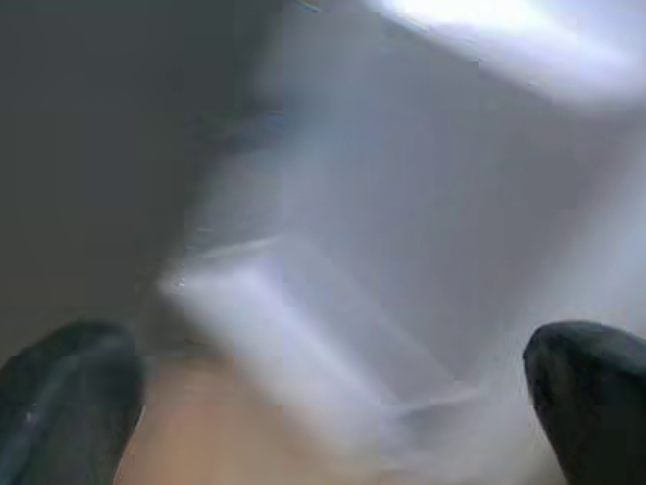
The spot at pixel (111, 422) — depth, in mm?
84 mm.
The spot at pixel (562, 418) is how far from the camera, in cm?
9.3 cm.
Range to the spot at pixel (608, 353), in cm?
8.4 cm.
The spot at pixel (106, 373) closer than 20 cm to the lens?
Yep.
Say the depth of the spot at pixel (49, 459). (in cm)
6.5 cm.
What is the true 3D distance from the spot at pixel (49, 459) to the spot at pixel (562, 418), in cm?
7.1 cm.
